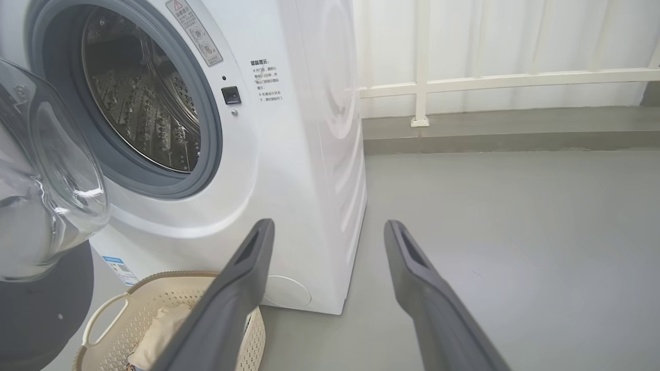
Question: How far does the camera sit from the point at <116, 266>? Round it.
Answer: 0.66 meters.

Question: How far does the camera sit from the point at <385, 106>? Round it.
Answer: 1.32 meters.

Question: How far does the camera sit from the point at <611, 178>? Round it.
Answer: 0.85 meters.

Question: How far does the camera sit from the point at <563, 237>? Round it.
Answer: 0.68 meters.

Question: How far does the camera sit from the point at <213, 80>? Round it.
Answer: 0.37 meters.

